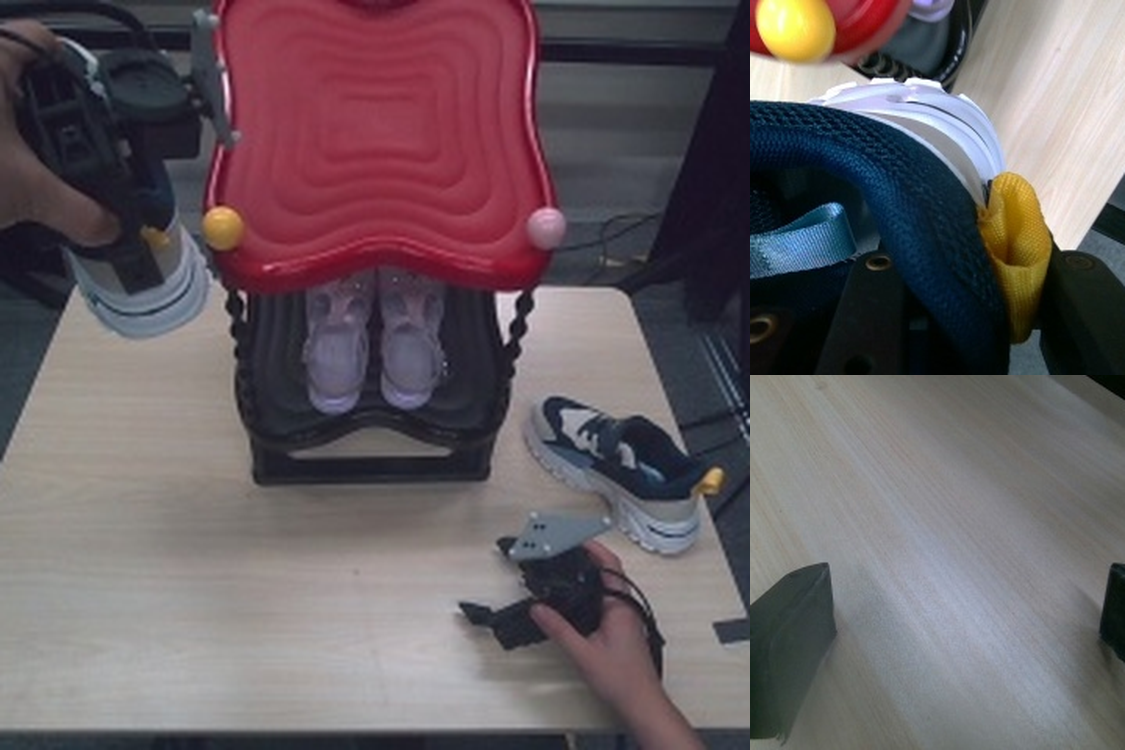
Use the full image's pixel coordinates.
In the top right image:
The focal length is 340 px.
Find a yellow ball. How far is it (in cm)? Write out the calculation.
Position in the image: (794, 28)
Opposite edges: (758, 31), (835, 31)
Apparent size = 835 - 758 = 77 px
Real size ≈ 3.0 cm
Depth = focal length × real size / apparent size = 340 × 3.0 / 77 = 13.2 cm
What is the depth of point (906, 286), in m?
0.07
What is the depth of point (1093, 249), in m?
1.13
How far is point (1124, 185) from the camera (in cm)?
53.9
